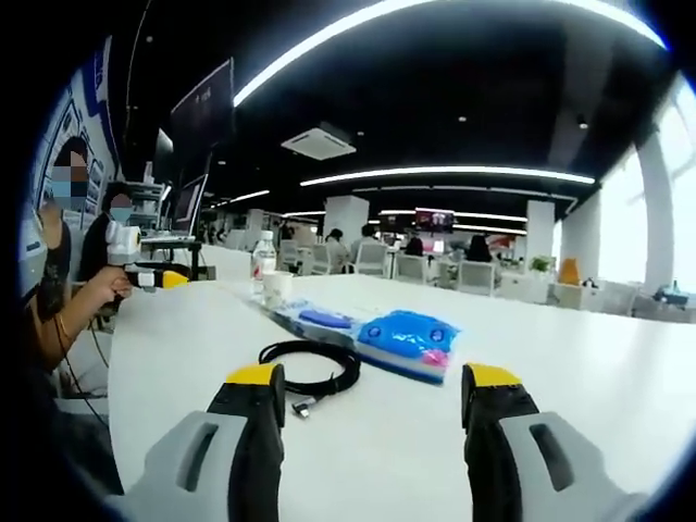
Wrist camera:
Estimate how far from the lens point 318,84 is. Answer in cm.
The depth is 208.8 cm.
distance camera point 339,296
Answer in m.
About 0.757 m.
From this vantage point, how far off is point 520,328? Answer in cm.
Depth: 50.6 cm.
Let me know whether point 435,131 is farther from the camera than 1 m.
Yep
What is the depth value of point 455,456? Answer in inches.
That's 5.4 in.
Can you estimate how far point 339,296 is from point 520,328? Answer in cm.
The distance is about 56.2 cm.
